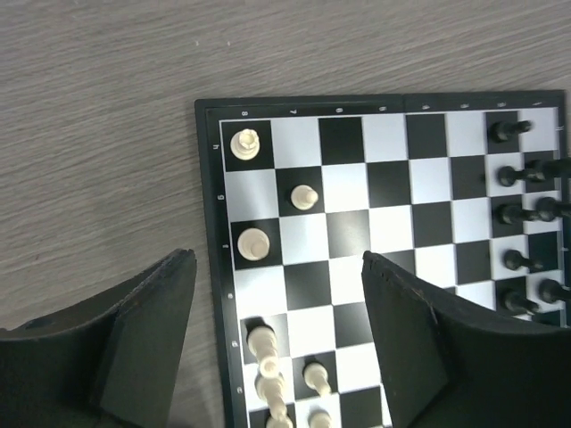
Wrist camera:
Say the board at (x=401, y=167) is blown rightward. Does it drift toward the edge or the middle of the image?
the edge

Were the wrist camera rolled upside down about its lens axis, would the small pawn at (x=551, y=292) show up to the left or right of the off-white chessman at (x=262, y=341)?
left

If I crop a thin strip at a time from the left side, which of the small pawn at (x=551, y=292) or the white pawn at (x=316, y=376) stays in the picture longer?
the small pawn

